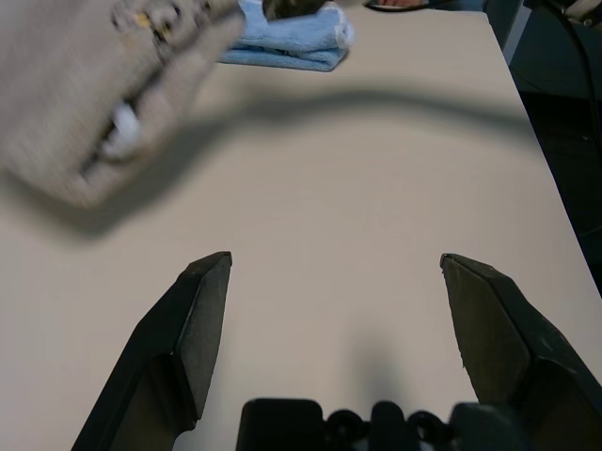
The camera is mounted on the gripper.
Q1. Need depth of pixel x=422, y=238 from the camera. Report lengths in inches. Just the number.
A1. 8.5

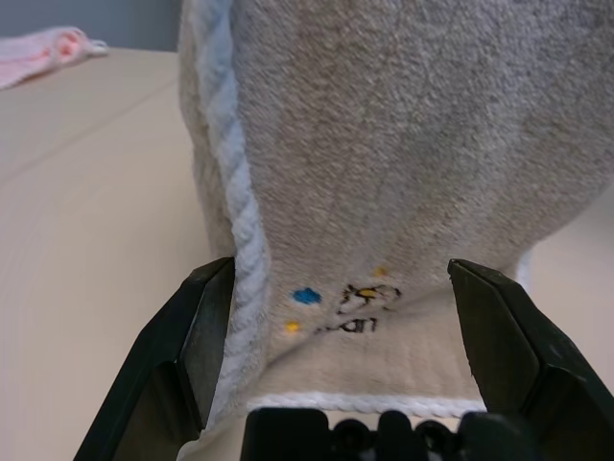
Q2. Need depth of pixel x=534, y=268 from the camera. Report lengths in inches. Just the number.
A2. 9.9

